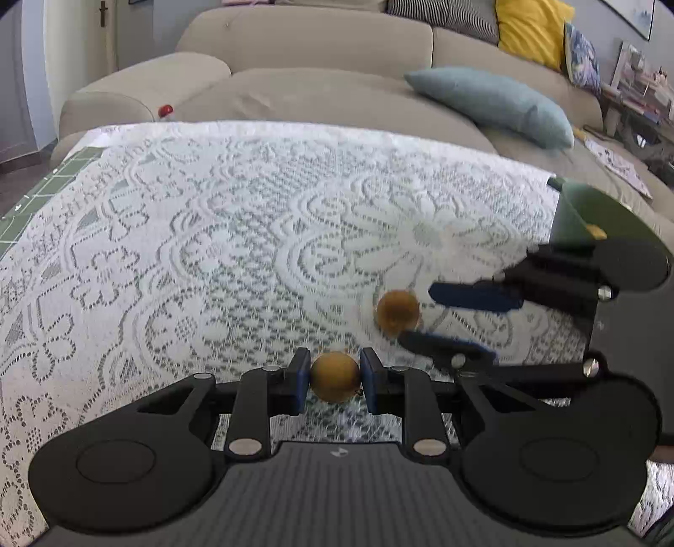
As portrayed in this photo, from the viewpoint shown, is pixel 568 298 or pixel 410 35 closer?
pixel 568 298

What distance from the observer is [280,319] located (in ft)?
0.64

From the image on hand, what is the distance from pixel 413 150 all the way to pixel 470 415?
0.43 m

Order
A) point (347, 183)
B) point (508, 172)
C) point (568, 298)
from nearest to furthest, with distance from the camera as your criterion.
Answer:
point (568, 298) → point (347, 183) → point (508, 172)

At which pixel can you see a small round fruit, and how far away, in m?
[336,378], 0.129 m

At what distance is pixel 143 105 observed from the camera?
50.4 cm

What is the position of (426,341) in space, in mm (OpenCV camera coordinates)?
(46, 31, 159)

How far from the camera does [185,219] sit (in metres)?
0.25

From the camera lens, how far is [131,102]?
1.600 feet

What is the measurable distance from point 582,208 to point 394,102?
0.49 meters

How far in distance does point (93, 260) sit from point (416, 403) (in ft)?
0.87

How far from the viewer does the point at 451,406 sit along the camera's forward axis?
0.301 ft

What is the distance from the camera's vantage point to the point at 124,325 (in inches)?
6.76

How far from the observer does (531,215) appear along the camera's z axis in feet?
1.12

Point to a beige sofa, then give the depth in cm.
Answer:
(316, 55), 91.8 cm

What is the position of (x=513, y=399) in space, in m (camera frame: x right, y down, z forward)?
(0.049, 0.034, 0.075)

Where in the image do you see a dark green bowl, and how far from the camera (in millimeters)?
(590, 211), 260 millimeters

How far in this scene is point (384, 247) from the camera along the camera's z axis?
0.836 ft

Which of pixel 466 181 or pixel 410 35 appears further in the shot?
pixel 410 35

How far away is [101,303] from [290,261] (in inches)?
5.84
